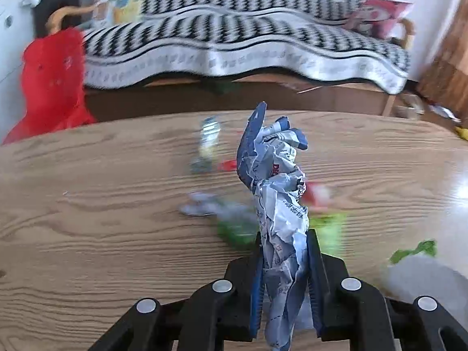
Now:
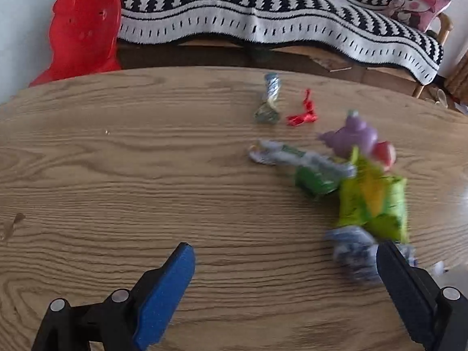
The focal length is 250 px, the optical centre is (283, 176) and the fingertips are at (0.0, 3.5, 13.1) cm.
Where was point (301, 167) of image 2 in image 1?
[222, 220]
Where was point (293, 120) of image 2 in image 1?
[228, 165]
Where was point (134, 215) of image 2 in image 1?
[89, 272]
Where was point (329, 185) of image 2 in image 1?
[247, 236]
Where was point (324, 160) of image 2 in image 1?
[242, 212]
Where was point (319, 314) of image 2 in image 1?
out of view
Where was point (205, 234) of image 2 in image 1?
[145, 287]
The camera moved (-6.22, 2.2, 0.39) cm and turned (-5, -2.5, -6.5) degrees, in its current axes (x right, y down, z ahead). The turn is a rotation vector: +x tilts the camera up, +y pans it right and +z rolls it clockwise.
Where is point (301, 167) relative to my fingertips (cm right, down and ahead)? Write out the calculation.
In image 1: (222, 220)
Lens distortion: small
Without the rotation = (222, 220) rotated by (5, 2.5, 6.5) degrees = (231, 191)
Shift in x = 231 − 301 = -70 px
Pixels from centre = 231 − 283 = -52 px
Depth = (focal length × move right − pixels from centre × move ahead) / shift = (250 × (-6.22) − (-52) × 0.39) / (-70) = (-1555 − (-20.28)) / (-70) = -1534.72 / (-70) = 21.9 cm
Right of the camera = (x − centre x) × depth / focal length = (301 − 283) × 21.9 / 250 = 1.6 cm
Down from the camera = (y − centre y) × depth / focal length = (167 − 176) × 21.9 / 250 = -0.8 cm
From the fingertips = (right, down, depth) − fingertips = (1.6, -0.8, 21.9) − (0.0, 3.5, 13.1) = (1.6, -4.3, 8.8) cm
Would the fingertips close on that exact spot? no
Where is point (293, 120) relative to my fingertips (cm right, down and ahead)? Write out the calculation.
In image 1: (228, 165)
Lens distortion: small
Without the rotation = (228, 165) rotated by (5, 2.5, 6.5) degrees = (242, 138)
Shift in x = 242 − 293 = -51 px
Pixels from centre = 242 − 283 = -41 px
Depth = (focal length × move right − pixels from centre × move ahead) / shift = (250 × (-6.22) − (-41) × 0.39) / (-51) = (-1555 − (-15.99)) / (-51) = -1539.01 / (-51) = 30.2 cm
Right of the camera ≈ 1.3 cm
Down from the camera ≈ -7.0 cm
From the fingertips = (right, down, depth) − fingertips = (1.3, -7.0, 30.2) − (0.0, 3.5, 13.1) = (1.3, -10.5, 17.1) cm
Would the fingertips close on that exact spot? no
